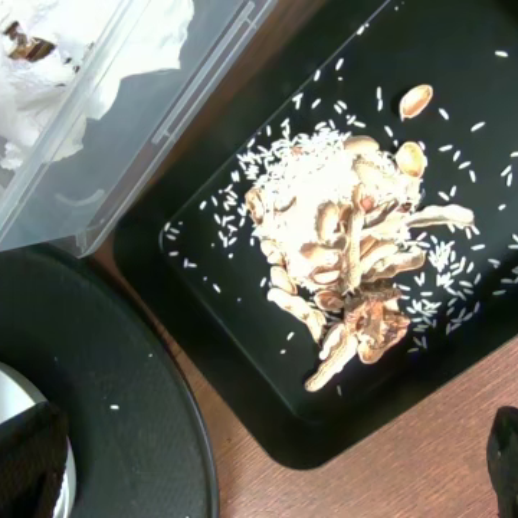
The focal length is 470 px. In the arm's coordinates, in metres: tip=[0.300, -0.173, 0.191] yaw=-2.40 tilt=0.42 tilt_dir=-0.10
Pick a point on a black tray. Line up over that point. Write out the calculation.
Black tray: pixel (430, 42)
Where the gripper would land: (366, 285)
Gap right in the image: about 0.029 m
Gap up in the image: about 0.134 m
Image right, in the arm's axes = (cos(yaw), sin(yaw)) = (cos(-2.40), sin(-2.40)) = (-0.737, -0.675)
Image up, in the arm's axes = (-sin(yaw), cos(yaw)) = (0.675, -0.737)
Move = gap right * image right + gap up * image up = 0.029 * (-0.737, -0.675) + 0.134 * (0.675, -0.737) = (0.069, -0.118) m
Goal = tip + move = (0.300, -0.173) + (0.069, -0.118) = (0.369, -0.291) m
Distance to move = sqrt(0.069^2 + (-0.118)^2) = 0.137 m
Lined up before moving (within 0.02 m)? 0.137 >= 0.02, so no
